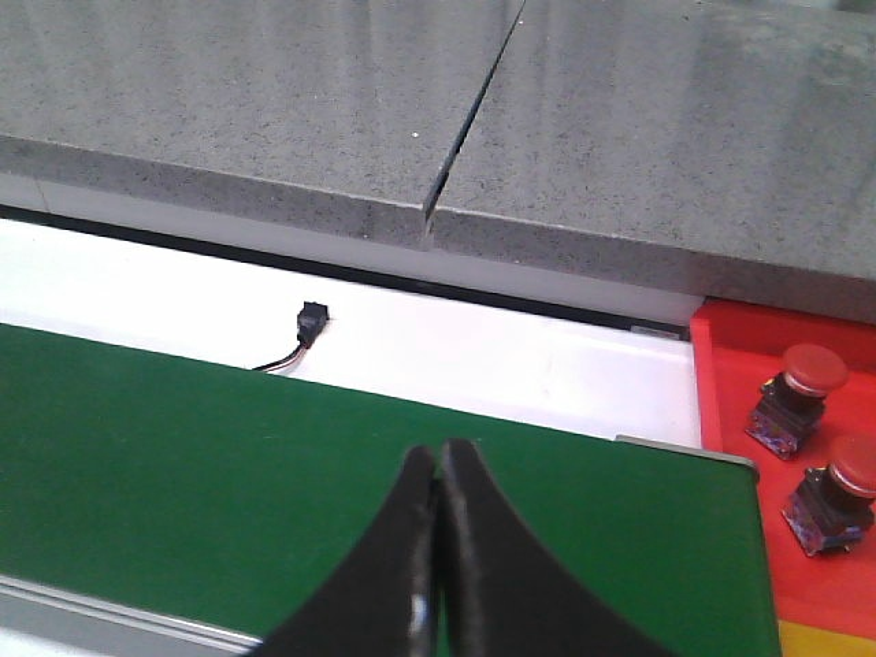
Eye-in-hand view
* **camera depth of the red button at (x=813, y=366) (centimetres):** 42.3
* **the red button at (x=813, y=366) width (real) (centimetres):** 3.8
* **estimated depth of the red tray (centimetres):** 53.1
